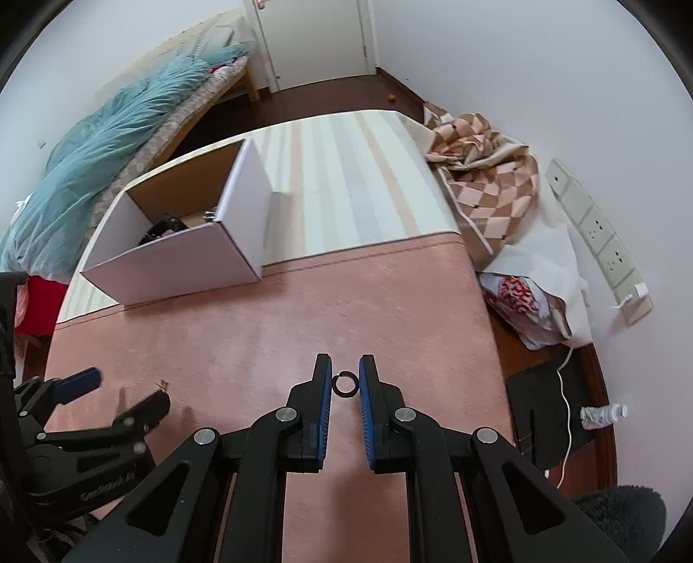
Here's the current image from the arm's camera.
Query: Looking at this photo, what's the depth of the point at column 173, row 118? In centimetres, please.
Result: Approximately 63.4 centimetres
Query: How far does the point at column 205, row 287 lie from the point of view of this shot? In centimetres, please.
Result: Approximately 20.6 centimetres
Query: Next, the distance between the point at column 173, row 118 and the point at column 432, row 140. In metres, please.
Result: Approximately 0.857 metres
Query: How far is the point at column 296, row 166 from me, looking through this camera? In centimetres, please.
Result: Approximately 28.5 centimetres
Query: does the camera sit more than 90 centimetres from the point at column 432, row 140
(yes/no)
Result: No
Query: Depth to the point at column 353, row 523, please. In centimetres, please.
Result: Approximately 11.4 centimetres
